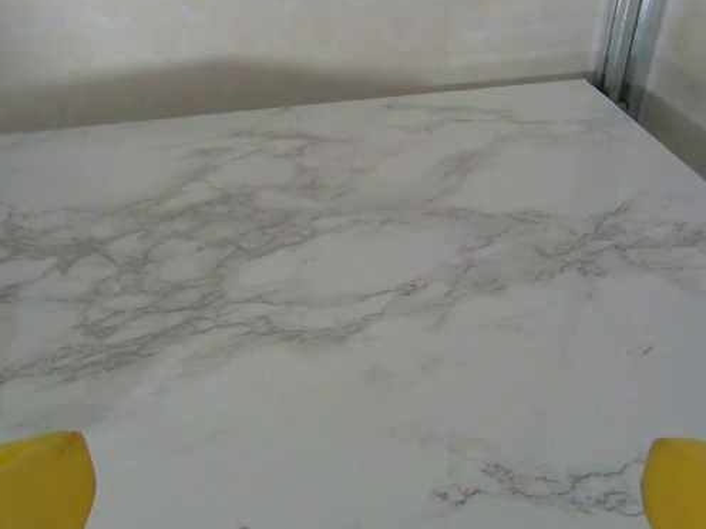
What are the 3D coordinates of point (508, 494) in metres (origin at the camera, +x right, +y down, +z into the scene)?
(0.052, 0.077, 0.188)

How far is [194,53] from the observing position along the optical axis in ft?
1.443

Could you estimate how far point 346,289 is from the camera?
27.4cm

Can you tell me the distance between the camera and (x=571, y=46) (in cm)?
47.0

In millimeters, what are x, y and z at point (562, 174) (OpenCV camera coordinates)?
(131, -57, 346)

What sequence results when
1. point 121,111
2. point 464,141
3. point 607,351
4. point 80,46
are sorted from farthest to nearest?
point 121,111 → point 80,46 → point 464,141 → point 607,351

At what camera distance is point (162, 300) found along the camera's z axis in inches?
10.85

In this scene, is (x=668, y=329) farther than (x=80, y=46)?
No

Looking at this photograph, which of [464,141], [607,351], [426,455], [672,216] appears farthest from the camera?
[464,141]

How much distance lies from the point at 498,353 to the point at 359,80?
1.009ft

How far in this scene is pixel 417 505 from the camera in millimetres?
187

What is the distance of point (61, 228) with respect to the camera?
0.331 m

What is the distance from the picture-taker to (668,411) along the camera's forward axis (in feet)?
0.684

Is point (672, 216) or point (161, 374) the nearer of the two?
point (161, 374)

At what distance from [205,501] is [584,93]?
407mm

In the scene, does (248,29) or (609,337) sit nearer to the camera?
(609,337)

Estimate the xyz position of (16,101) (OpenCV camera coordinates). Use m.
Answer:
(-0.269, -0.131, 0.447)

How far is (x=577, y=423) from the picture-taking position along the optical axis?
0.680ft

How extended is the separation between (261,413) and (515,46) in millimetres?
385

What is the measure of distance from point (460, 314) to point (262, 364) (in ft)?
0.297

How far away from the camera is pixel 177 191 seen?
357 millimetres

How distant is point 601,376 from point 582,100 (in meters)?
0.284

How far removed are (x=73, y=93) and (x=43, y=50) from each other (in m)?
0.037
